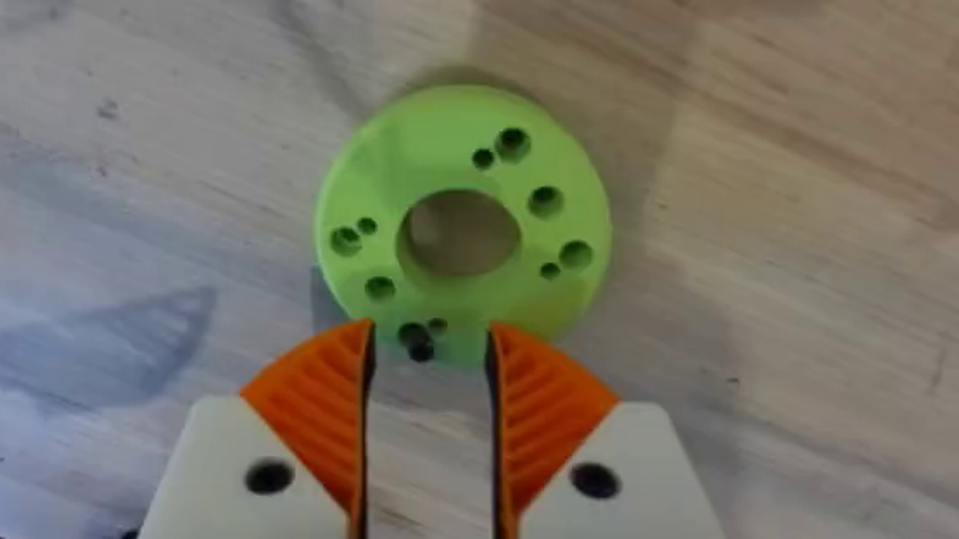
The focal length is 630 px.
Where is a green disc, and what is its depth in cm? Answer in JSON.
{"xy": [465, 139], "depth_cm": 17.3}
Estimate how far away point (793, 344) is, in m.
0.214
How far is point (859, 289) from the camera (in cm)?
20.2
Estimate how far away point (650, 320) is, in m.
0.216
